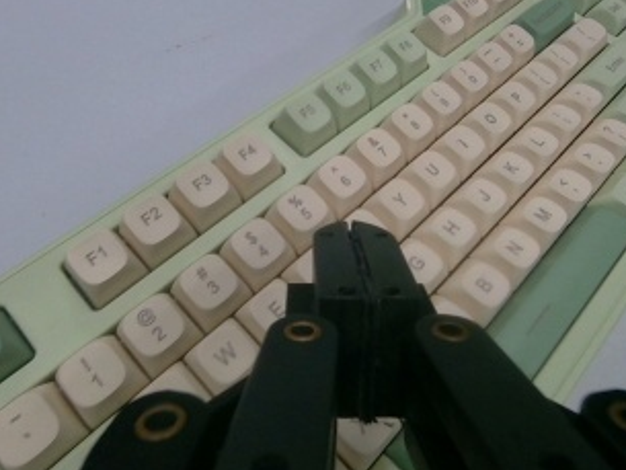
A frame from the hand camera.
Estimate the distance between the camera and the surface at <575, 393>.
15.4 cm

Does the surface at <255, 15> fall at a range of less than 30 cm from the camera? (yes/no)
yes

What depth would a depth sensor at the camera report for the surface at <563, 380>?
13.4 cm

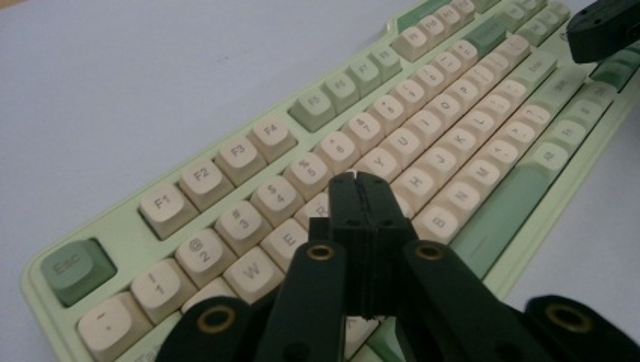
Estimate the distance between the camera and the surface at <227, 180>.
14.5 cm

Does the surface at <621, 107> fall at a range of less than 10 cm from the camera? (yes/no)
no

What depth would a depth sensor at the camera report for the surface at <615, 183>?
19.1 cm

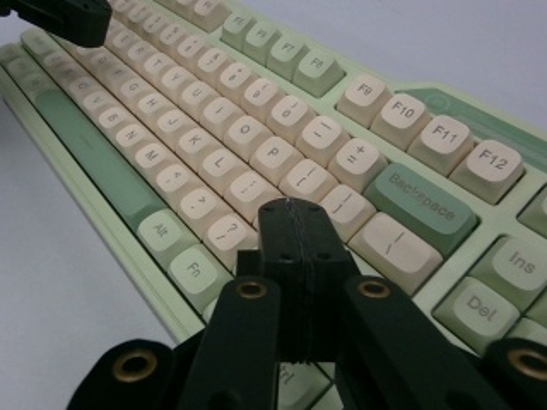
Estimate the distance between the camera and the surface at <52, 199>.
20.0 cm

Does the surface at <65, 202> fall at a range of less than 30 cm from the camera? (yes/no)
yes

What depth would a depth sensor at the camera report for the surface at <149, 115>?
18.1 cm

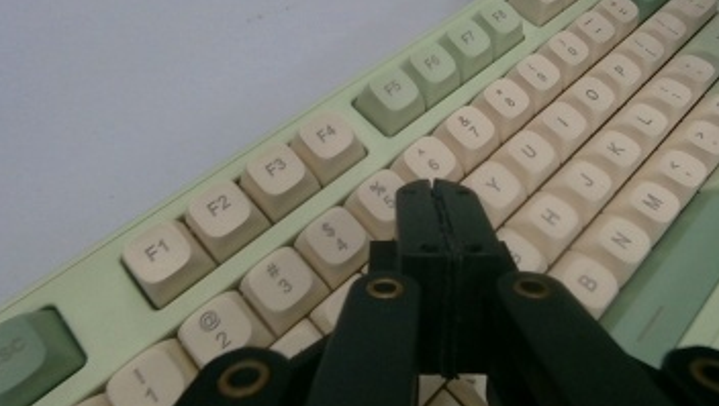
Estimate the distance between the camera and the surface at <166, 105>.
19.5 cm

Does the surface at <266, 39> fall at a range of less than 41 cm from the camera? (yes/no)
yes

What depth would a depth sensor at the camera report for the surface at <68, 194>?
17.4 cm

